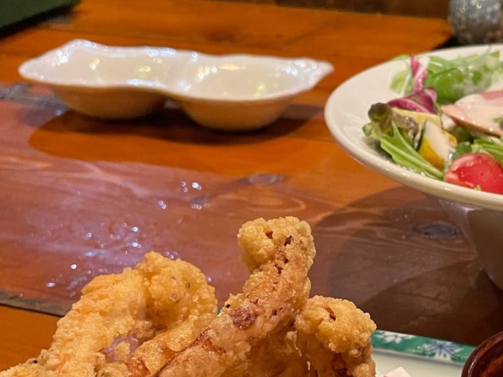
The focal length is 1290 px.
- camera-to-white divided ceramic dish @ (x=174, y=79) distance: 70.1 centimetres
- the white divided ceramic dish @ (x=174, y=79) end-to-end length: 17.1 centimetres
